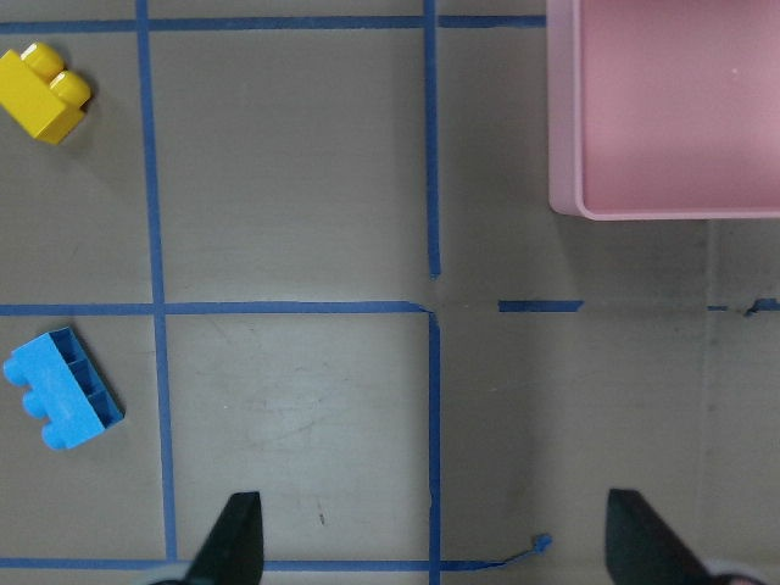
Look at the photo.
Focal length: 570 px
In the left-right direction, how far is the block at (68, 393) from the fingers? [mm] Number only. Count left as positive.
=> 286
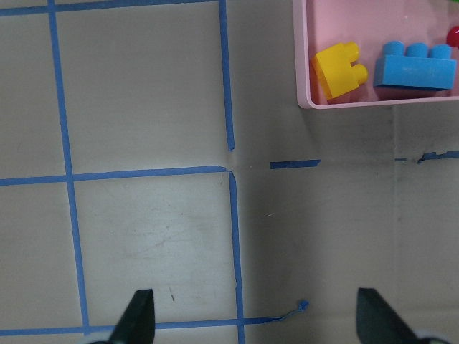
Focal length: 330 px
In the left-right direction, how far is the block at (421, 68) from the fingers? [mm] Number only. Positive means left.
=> -234
